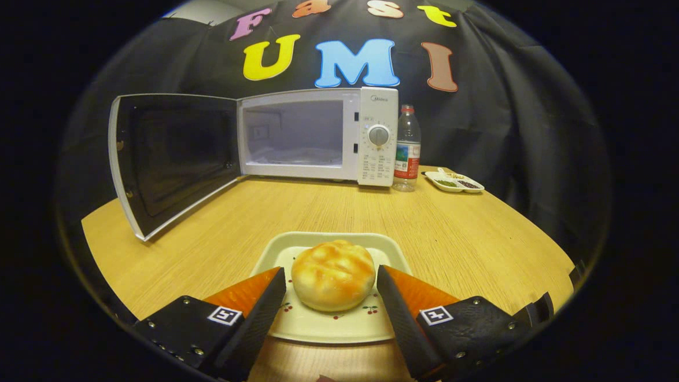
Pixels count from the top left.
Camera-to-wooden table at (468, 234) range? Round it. around 9 in
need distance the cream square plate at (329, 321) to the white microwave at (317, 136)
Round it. around 18 in
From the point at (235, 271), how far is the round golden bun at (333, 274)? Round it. around 5 in
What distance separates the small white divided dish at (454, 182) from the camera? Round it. around 18 in
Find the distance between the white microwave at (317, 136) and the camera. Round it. around 18 in
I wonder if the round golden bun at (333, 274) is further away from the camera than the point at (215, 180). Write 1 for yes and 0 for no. 0
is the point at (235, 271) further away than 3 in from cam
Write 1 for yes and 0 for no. 1
